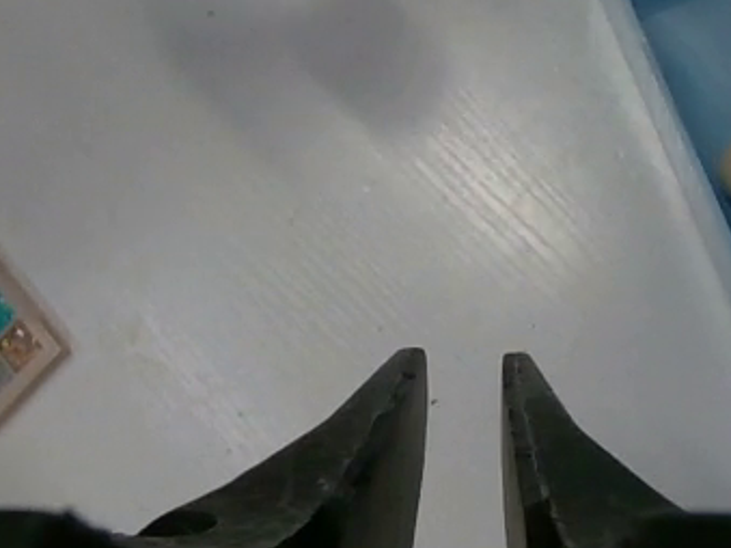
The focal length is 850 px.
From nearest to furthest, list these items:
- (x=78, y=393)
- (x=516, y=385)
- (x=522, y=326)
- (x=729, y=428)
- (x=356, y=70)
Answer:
(x=516, y=385)
(x=729, y=428)
(x=522, y=326)
(x=356, y=70)
(x=78, y=393)

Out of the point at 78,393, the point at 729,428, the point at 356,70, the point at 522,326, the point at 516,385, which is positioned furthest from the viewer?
the point at 78,393

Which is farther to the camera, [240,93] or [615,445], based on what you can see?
[240,93]

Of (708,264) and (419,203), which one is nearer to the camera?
(708,264)

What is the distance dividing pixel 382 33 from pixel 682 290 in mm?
161

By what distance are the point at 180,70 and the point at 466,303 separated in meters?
0.164

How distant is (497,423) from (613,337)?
5.6 cm

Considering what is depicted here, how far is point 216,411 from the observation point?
1.199 ft

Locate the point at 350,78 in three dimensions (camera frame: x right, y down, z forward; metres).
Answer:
(-0.005, -0.081, 0.357)

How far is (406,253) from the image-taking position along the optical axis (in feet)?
1.125

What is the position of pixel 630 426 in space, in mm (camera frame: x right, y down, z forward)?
(100, 57, 309)

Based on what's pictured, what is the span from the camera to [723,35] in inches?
11.98

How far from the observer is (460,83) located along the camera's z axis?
1.118 ft

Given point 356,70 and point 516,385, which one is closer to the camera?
point 516,385

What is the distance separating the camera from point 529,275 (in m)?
0.326

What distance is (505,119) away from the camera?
33.4 centimetres

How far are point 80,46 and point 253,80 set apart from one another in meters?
0.087

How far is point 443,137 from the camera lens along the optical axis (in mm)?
342

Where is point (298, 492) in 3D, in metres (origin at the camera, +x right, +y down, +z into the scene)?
(-0.006, 0.022, 0.087)

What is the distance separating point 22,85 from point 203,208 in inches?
4.34

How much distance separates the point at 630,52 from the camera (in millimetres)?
292

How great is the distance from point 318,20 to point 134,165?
10.2 centimetres

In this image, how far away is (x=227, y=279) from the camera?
1.209 feet
